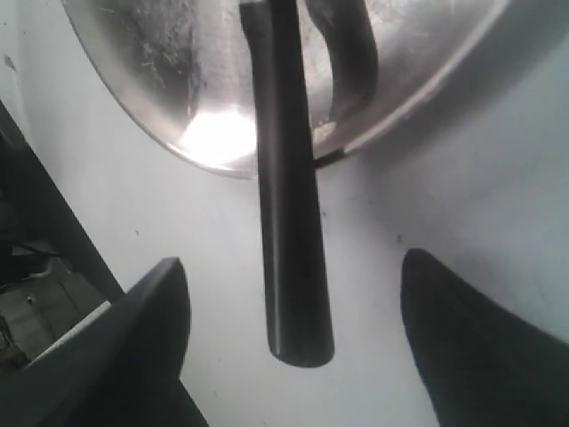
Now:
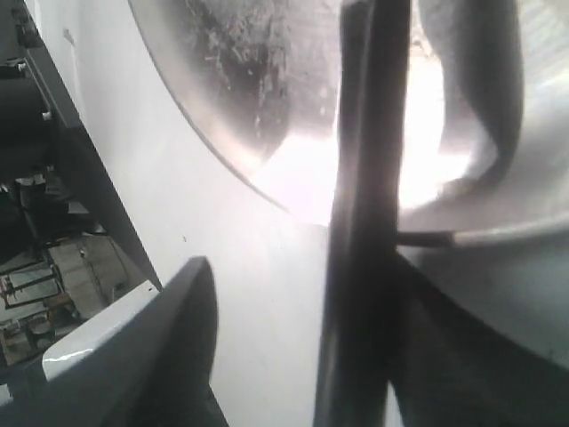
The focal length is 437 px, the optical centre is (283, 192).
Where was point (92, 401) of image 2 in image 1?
on the gripper
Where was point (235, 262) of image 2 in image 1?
[185, 242]
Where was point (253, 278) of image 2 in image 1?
[203, 252]
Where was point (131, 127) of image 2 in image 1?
[78, 139]
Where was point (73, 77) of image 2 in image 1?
[16, 102]
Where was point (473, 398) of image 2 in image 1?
on the gripper
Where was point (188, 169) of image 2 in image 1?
[136, 167]
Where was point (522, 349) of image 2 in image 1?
on the gripper
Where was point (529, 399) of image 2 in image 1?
on the gripper
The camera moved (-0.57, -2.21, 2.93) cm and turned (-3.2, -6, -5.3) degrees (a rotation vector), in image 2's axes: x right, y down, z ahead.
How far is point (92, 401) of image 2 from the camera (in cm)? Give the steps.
Same point in image 1: it moves with the camera, so can't triangulate
Depth by eye: about 6.4 cm
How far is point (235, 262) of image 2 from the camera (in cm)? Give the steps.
Same point in image 1: (185, 242)
Lens distortion: small
Corrected for the turn = (185, 242) rotated by (3.2, 6, 5.3) degrees = (229, 210)
Disparity in y = 210 - 262 = -52 px
Pixels from centre = 210 - 192 = 18 px
Depth = (focal length * move down - pixels from centre * move ahead) / disparity = (437 * (-2.21) - 18 * 2.93) / (-52) = (-965.77 - 52.74) / (-52) = -1018.51 / (-52) = 19.6 cm
